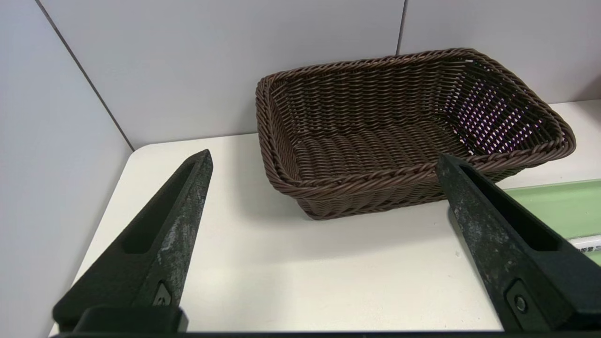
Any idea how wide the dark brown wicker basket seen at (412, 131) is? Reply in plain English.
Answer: 7.5 in or so.
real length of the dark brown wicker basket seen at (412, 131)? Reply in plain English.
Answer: It's about 11.7 in long.
